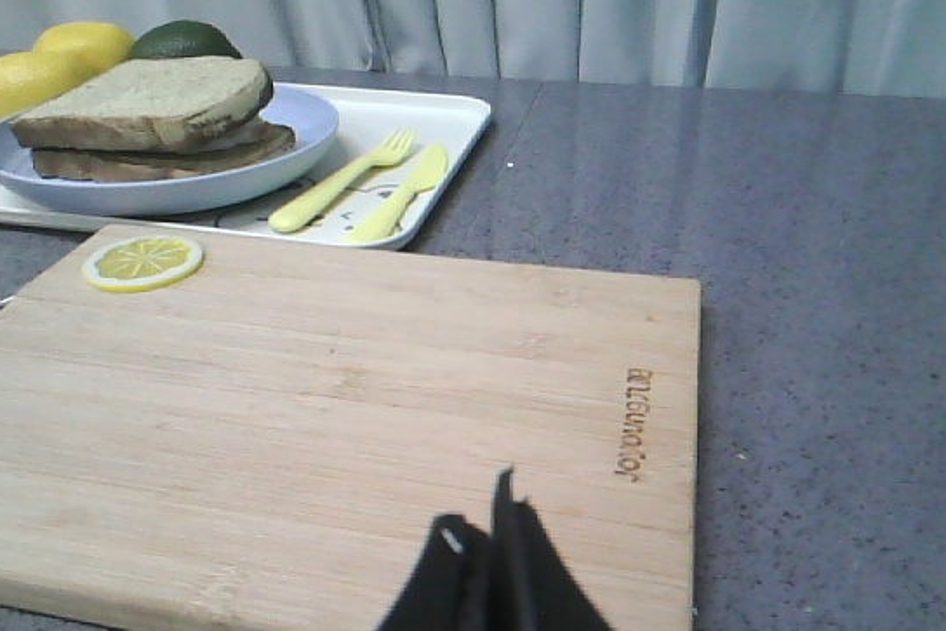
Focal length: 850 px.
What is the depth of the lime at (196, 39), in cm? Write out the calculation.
Physical span ≈ 6.7 cm
Edges: (138, 39), (228, 39)
Apparent span = 228 - 138 = 90 px
Depth = focal length × physical span / apparent span = 850 × 6.7 / 90 = 63.3 cm
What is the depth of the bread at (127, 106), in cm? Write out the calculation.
Physical span ≈ 15.3 cm
Edges: (24, 112), (267, 100)
Apparent span = √((267 - 24)² + (112 - 100)²) = 243 px
Depth = focal length × physical span / apparent span = 850 × 15.3 / 243 = 53.5 cm
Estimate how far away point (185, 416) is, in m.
0.344
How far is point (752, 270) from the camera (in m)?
0.470
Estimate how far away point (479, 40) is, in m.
0.758
